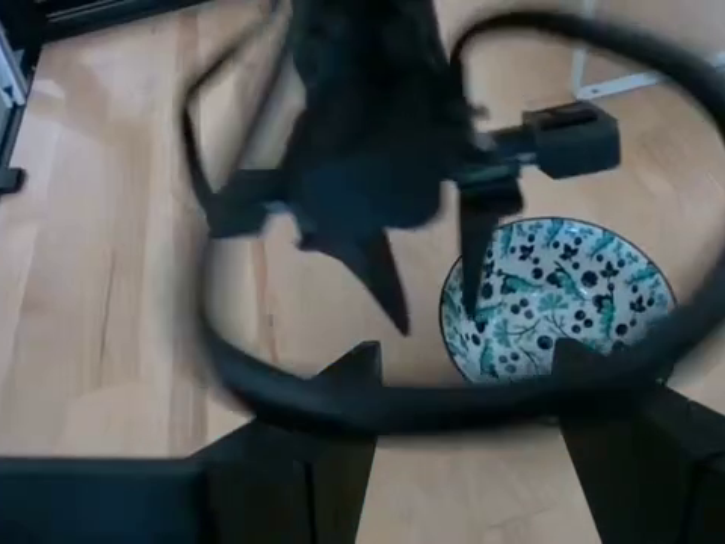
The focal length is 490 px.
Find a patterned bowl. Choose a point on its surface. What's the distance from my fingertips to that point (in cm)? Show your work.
Where the fingertips would meet: pixel (463, 360), depth ≈ 10.9 cm
Patterned bowl: pixel (573, 284), depth ≈ 29.7 cm
Forward = object depth − fingertip depth = 29.7 − 10.9 = 18.8 cm
Right of the fingertips ≈ 8.5 cm
Down from the fingertips ≈ -1.3 cm
Distance = √(forward² + right² + down²) = √(18.8² + 8.5² + (-1.3)²) = 20.7 cm
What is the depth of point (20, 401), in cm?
32.2
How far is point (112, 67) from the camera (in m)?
0.524
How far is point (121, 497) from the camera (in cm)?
3.6
